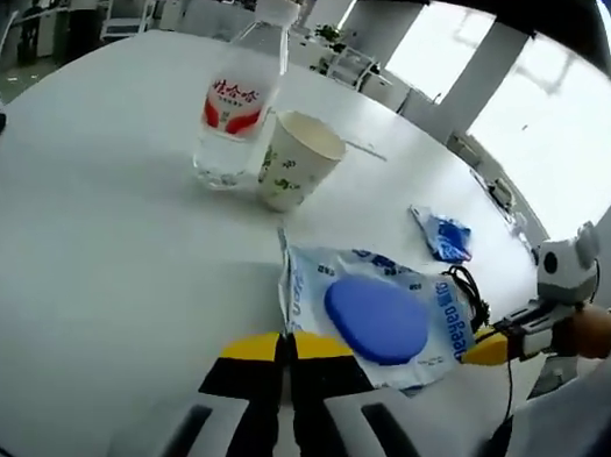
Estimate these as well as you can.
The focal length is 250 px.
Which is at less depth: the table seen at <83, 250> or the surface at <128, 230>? the table seen at <83, 250>
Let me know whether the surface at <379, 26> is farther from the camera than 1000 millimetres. yes
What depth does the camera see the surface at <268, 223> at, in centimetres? 22.8 centimetres
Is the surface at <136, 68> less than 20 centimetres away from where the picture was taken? no
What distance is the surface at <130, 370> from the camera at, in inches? 4.0 inches
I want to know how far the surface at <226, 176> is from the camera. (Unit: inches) 8.5 inches
